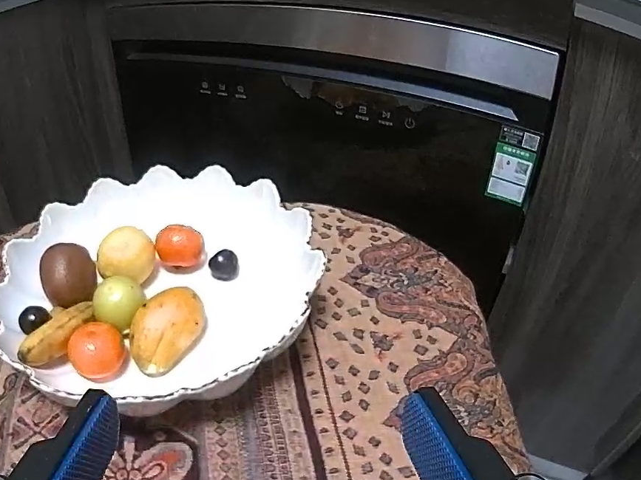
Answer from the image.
> Working right-to-left across the frame, which of the mango and the kiwi gets handled last, the kiwi or the mango?
The kiwi
> If a detector's box for the mango landed squarely on the kiwi, is the box displaced to the right or left of where it belongs?
Left
